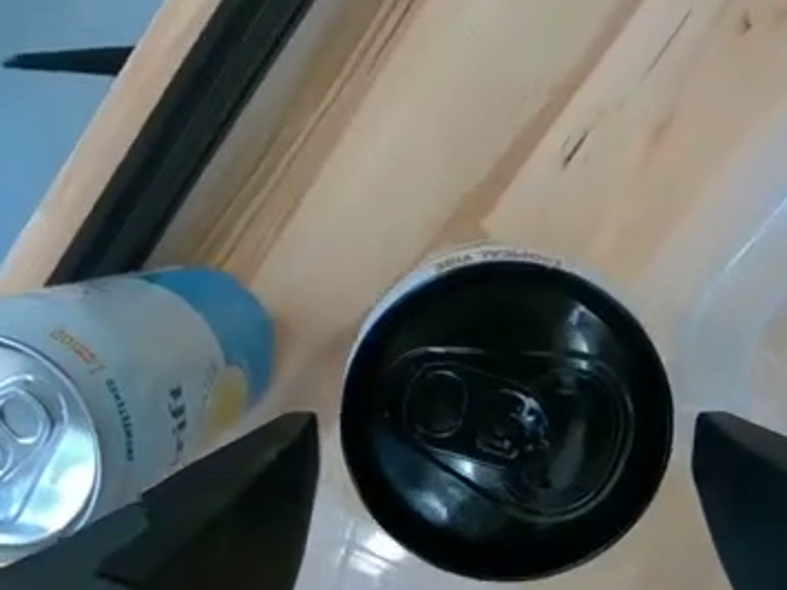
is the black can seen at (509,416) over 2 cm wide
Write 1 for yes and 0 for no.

1

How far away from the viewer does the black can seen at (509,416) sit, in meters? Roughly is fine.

The depth is 0.11 m.

